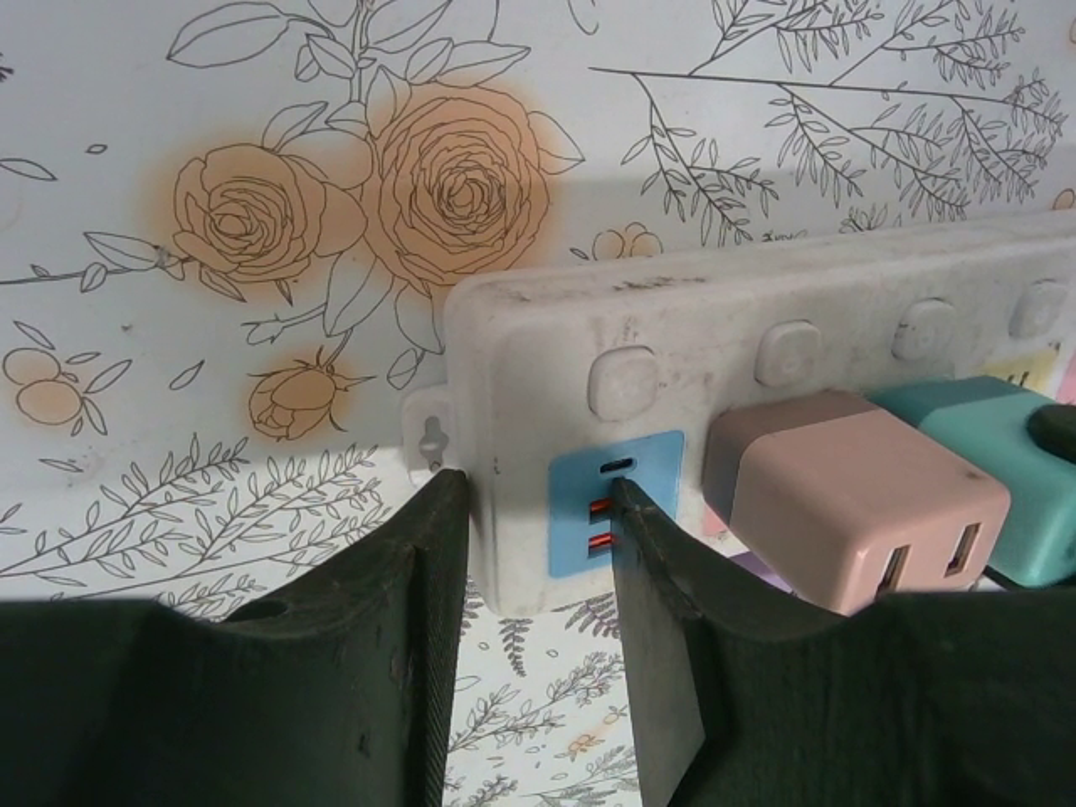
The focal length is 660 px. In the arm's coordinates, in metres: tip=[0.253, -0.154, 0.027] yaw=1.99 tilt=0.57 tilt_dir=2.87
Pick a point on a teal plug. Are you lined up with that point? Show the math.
Teal plug: pixel (977, 416)
Spot straight below the gripper: (537, 487)
Gap right in the image ≈ 0.093 m
Gap up in the image ≈ 0.015 m
Image right, in the arm's axes = (cos(yaw), sin(yaw)) = (cos(1.99), sin(1.99)) = (-0.407, 0.913)
Image up, in the arm's axes = (-sin(yaw), cos(yaw)) = (-0.913, -0.407)
Move = gap right * image right + gap up * image up = 0.093 * (-0.407, 0.913) + 0.015 * (-0.913, -0.407) = (-0.052, 0.079) m
Goal = tip + move = (0.253, -0.154) + (-0.052, 0.079) = (0.201, -0.075) m
Distance to move = sqrt((-0.052)^2 + 0.079^2) = 0.095 m
Lined up (within 0.02 m)? 0.095 >= 0.02, so no
